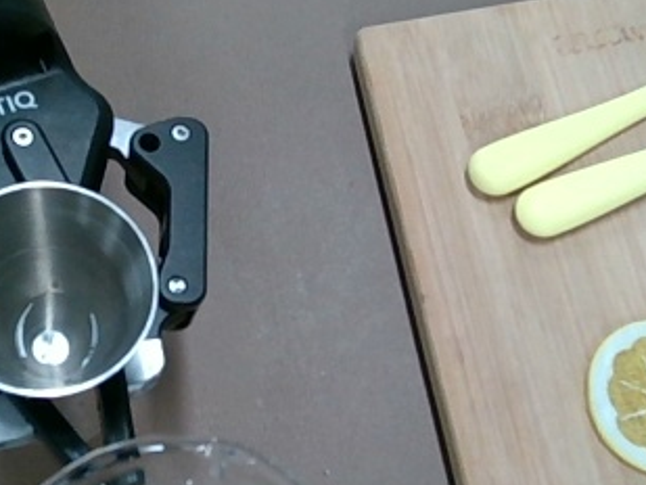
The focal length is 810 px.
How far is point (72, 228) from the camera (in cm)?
18.4
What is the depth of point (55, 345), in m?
0.189
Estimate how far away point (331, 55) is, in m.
0.370
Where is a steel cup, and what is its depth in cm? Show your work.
Pixel: (42, 295)
Opposite edges: (40, 182), (40, 398)
Apparent size = 398 − 182 = 216 px
Physical size ≈ 4.7 cm
Depth = focal length × physical size / apparent size = 810 × 4.7 / 216 = 17.6 cm
